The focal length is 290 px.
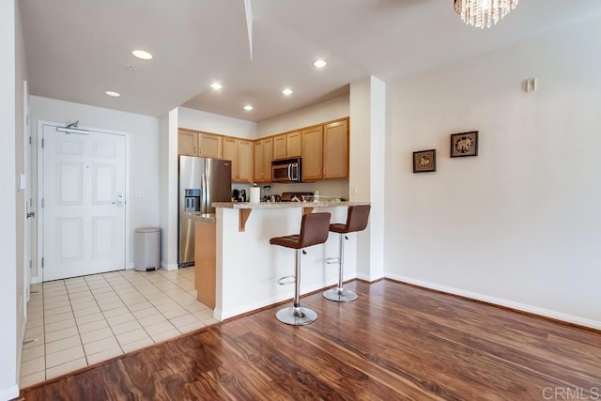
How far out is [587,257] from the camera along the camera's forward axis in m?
2.50

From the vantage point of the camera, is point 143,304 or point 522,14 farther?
point 143,304

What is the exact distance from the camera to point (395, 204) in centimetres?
377

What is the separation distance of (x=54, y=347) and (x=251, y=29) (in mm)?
2906

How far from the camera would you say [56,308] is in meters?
2.83

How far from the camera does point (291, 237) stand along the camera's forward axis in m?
2.77

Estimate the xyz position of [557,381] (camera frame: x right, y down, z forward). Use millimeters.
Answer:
(1582, 1116, 1768)

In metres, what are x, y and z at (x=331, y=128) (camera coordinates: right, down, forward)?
(0.47, -1.08, 4.29)

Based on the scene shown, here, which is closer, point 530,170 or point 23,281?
point 23,281

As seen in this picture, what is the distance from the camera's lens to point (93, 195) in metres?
4.01

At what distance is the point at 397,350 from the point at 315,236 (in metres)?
1.06

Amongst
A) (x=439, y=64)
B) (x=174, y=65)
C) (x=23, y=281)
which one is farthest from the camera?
(x=439, y=64)

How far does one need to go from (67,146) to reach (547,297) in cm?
577

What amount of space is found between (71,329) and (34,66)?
2.46 meters

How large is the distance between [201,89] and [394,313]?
126 inches

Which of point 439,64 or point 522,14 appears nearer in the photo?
point 522,14

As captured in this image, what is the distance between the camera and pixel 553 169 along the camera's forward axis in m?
2.64

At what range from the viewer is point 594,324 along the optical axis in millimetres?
2449

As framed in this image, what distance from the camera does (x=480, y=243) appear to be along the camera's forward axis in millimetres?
3090

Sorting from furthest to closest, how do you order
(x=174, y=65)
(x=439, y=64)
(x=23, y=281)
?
(x=439, y=64)
(x=174, y=65)
(x=23, y=281)

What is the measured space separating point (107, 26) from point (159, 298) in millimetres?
2531

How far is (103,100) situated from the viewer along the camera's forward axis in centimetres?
371

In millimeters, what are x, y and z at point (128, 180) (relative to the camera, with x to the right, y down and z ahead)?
(-2566, -294, 4273)
